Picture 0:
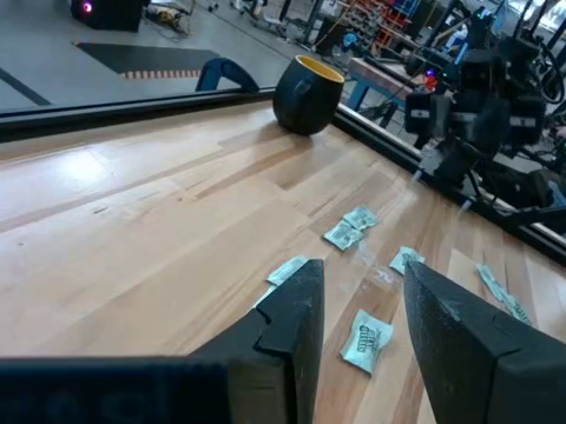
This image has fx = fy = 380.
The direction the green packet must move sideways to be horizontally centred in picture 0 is left.
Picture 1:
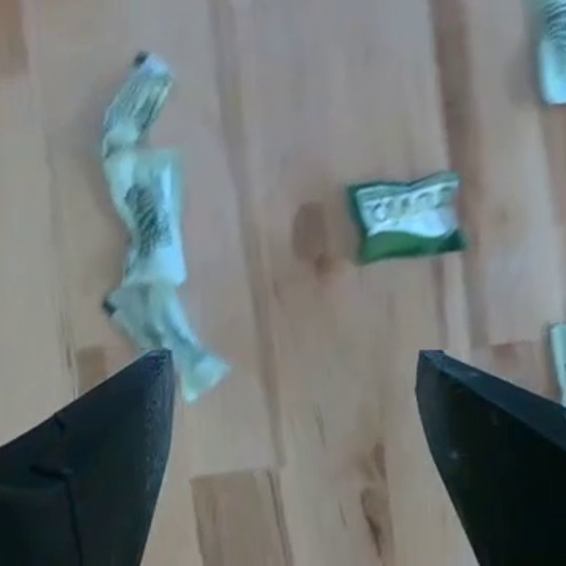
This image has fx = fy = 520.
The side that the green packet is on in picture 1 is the right.
